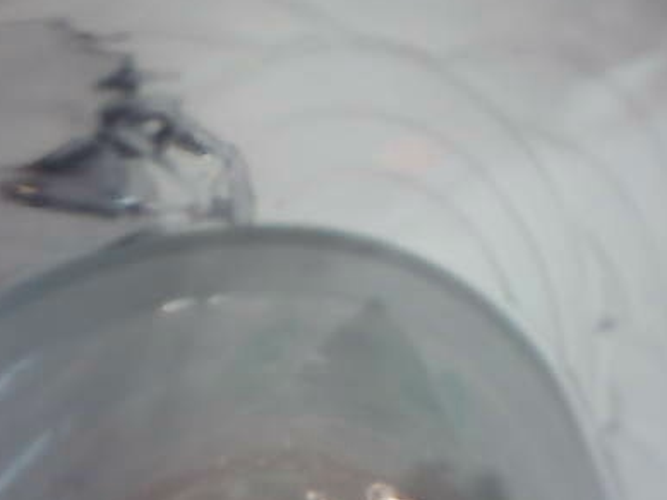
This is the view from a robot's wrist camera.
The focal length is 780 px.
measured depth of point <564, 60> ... 37 cm.
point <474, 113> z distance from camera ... 34 cm.
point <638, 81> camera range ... 35 cm.
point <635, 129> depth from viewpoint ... 32 cm.
